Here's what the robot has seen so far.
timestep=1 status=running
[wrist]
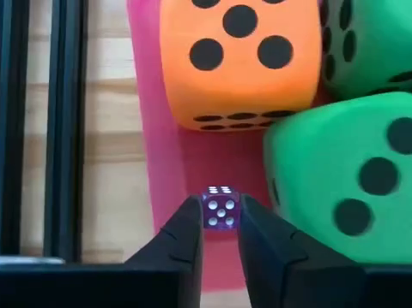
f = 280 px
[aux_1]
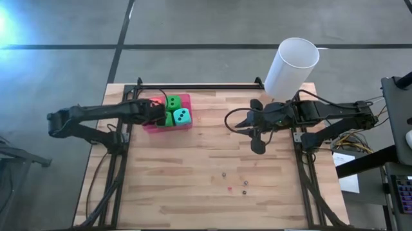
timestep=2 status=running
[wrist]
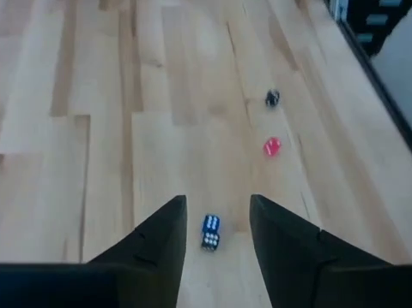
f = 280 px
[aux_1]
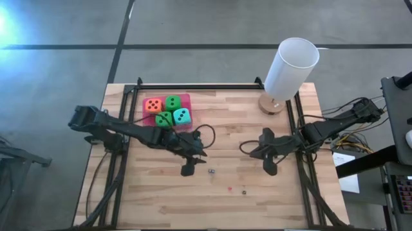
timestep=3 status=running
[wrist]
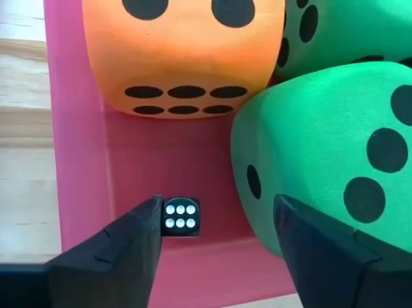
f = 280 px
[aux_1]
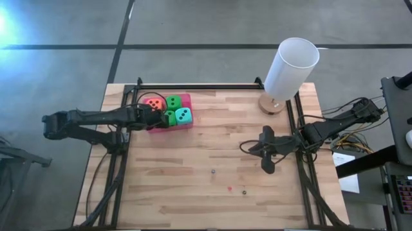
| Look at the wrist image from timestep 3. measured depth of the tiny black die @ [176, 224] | 10.0 cm. |
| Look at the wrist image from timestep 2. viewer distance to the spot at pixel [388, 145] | 33.1 cm. |
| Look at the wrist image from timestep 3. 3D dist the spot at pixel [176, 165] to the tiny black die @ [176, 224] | 7.7 cm. |
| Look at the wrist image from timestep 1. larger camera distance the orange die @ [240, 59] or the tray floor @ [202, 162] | The tray floor. |
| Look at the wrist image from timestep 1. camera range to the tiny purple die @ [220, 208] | 10.1 cm. |
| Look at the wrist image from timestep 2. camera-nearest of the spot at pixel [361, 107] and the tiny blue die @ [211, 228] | The tiny blue die @ [211, 228]. |
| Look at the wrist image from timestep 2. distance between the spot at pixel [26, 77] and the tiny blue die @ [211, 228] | 27.1 cm. |
